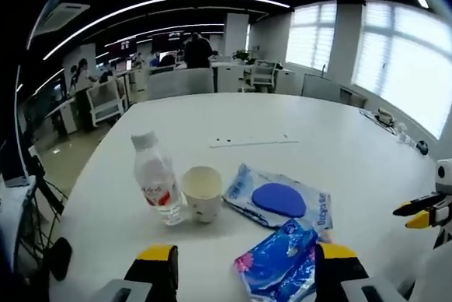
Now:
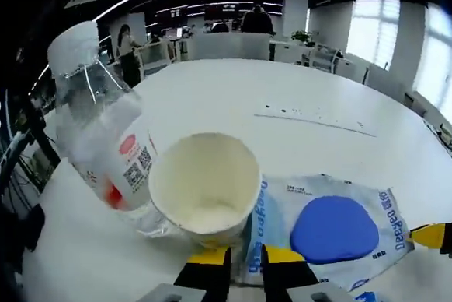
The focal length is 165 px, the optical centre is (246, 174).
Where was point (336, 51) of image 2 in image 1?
[275, 64]
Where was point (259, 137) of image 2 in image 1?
[216, 162]
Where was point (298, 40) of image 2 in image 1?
[239, 59]
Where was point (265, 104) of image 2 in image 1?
[215, 138]
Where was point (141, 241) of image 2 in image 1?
[166, 230]
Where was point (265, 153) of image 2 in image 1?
[222, 171]
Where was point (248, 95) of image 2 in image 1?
[203, 132]
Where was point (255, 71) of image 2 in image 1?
[204, 108]
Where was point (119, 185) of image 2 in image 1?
[169, 191]
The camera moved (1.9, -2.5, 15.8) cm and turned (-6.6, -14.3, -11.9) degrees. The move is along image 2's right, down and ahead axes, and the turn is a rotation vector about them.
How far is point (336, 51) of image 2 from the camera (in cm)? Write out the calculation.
In image 1: (275, 64)
Lens distortion: too large to triangulate
Estimated depth ≈ 202.8 cm
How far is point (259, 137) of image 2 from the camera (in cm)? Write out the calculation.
In image 1: (216, 162)
Lens distortion: small
Corrected for the turn = (216, 162) rotated by (6.6, 14.3, 11.9) degrees = (262, 141)
Disparity in y = 141 - 137 = 4 px, too small to triangulate
Estimated depth ≈ 24.5 cm
